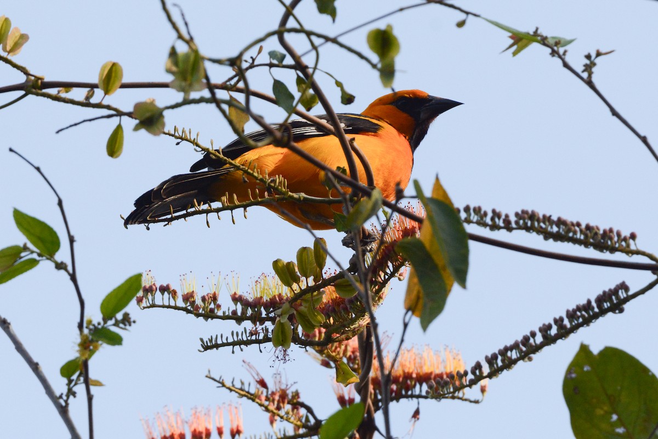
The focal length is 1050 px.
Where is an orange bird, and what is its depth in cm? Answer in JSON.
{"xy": [369, 135], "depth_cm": 65.1}
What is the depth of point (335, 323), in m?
0.48
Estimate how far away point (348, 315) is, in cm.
47.4
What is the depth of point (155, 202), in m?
0.53
